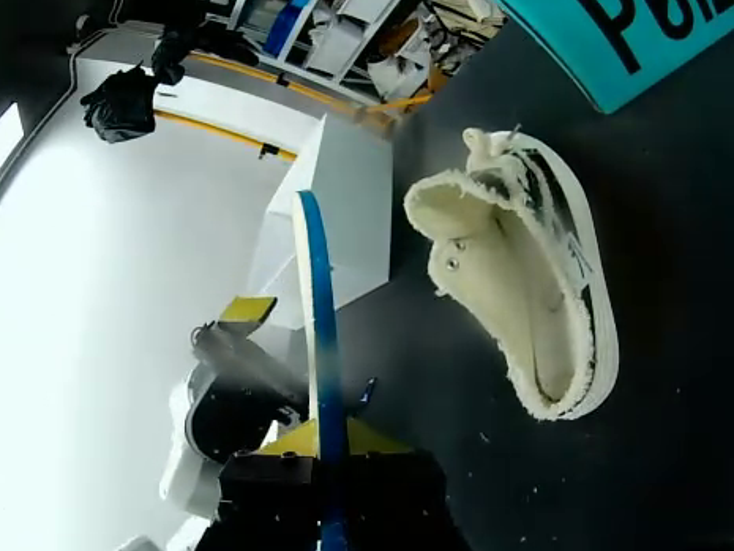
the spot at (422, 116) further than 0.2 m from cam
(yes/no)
yes
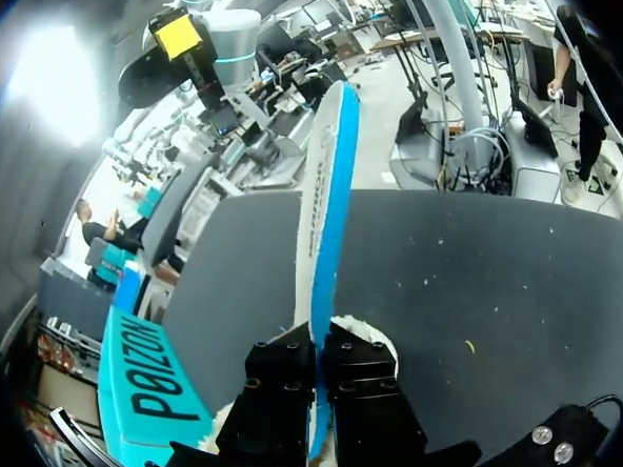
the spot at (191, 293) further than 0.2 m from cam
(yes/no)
yes
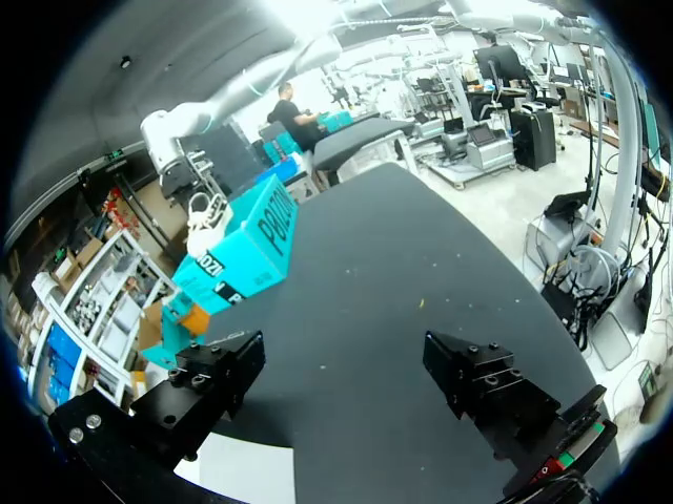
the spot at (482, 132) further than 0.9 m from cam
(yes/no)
yes
